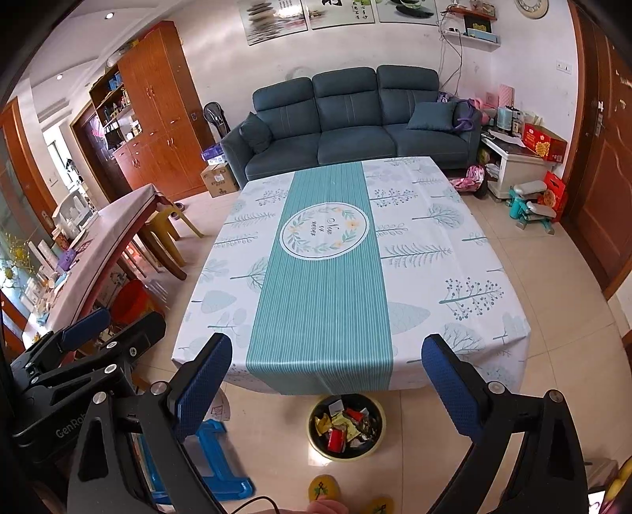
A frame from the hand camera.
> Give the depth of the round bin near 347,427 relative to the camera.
about 0.81 m
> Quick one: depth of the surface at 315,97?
about 2.15 m
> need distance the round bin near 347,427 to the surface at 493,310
about 0.72 m
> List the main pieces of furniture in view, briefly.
Sofa, two covered tables, wooden cabinet, stools, small side cabinet
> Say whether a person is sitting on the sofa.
No, nobody is sitting there.
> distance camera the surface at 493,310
about 0.40 m
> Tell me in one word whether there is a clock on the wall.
Yes
